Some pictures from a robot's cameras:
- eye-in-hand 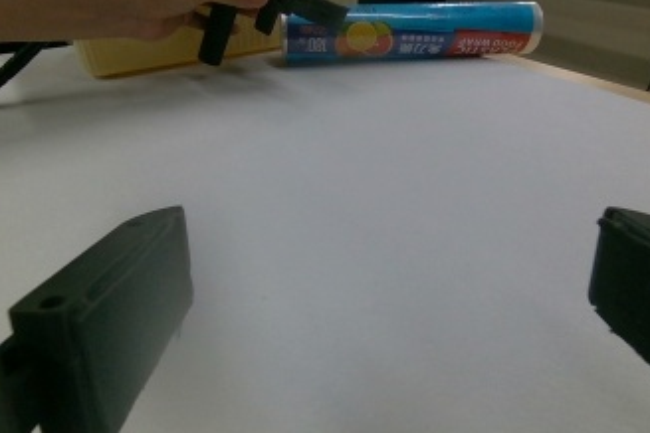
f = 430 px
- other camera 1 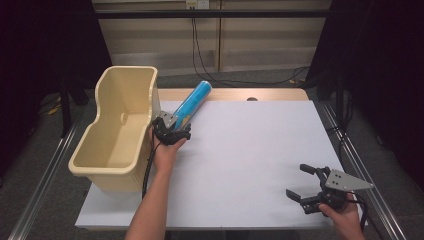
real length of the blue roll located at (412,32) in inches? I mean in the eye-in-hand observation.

11.7 inches.

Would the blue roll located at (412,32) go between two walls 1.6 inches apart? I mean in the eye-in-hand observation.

No.

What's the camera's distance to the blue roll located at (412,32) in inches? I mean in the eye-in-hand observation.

18.8 inches.

